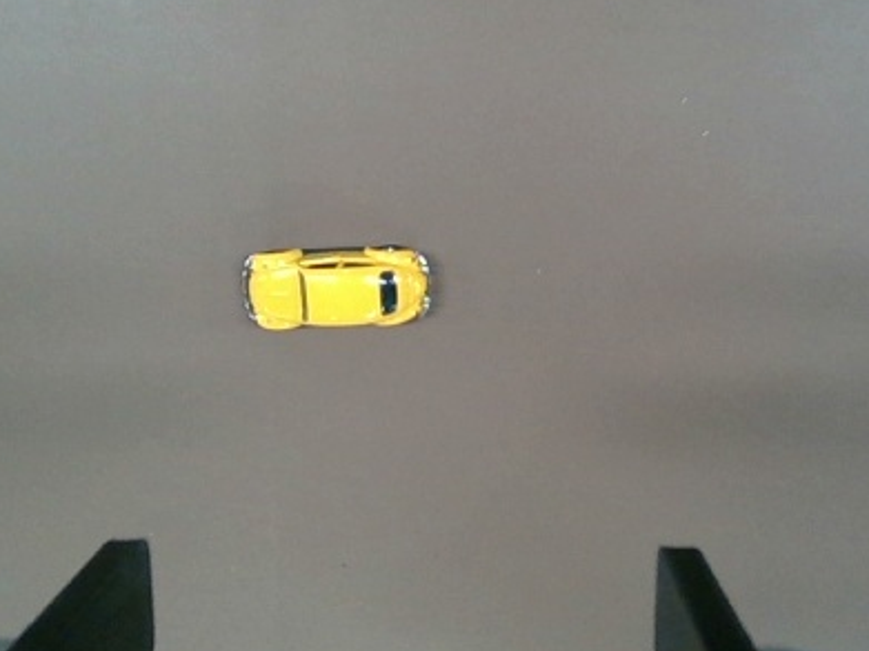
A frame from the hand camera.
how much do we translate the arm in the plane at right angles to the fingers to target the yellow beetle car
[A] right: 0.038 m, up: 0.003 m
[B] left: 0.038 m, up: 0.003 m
B
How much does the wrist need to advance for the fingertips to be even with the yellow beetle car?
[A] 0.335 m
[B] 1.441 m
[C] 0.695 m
A
